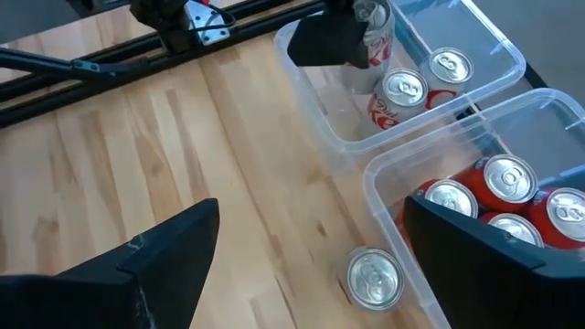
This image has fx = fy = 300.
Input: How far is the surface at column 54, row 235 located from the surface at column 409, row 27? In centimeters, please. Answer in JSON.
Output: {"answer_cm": 65.2}
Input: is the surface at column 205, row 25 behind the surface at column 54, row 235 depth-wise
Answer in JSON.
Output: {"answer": true}
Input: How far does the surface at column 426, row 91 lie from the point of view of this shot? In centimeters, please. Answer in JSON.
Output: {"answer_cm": 36.0}
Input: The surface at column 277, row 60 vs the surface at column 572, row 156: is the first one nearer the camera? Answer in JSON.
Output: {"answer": false}
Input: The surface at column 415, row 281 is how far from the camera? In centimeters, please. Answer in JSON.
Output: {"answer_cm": 25.7}
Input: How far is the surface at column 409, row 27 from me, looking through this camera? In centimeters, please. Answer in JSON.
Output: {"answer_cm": 51.5}
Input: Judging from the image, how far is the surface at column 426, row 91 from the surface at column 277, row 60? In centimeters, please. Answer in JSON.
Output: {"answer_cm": 27.0}
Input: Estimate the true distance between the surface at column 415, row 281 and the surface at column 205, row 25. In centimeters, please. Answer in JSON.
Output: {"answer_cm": 49.0}
